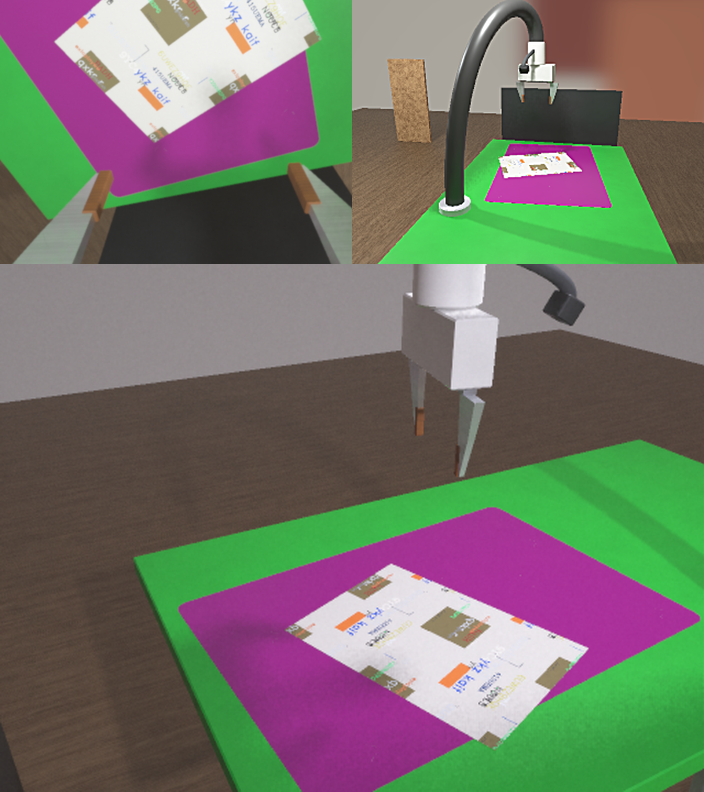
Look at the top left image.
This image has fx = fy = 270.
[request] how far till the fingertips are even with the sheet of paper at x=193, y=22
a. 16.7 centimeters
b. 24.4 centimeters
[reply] b. 24.4 centimeters
